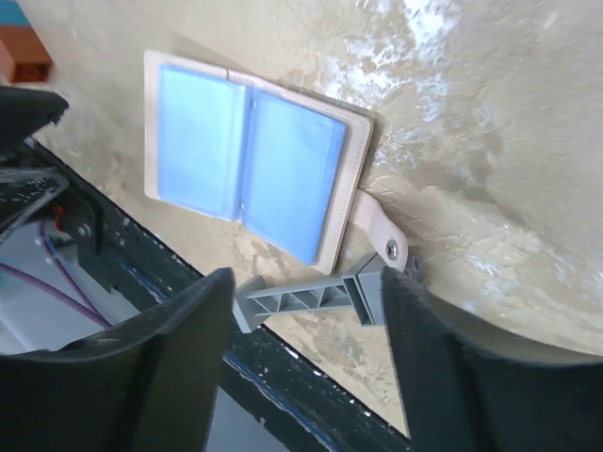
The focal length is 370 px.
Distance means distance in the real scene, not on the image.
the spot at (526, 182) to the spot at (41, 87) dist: 43.5 cm
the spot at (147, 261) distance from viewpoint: 37.1 cm
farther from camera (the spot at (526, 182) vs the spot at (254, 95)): the spot at (254, 95)
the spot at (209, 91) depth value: 23.6 cm
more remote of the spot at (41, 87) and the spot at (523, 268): the spot at (41, 87)
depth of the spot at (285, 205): 23.6 cm
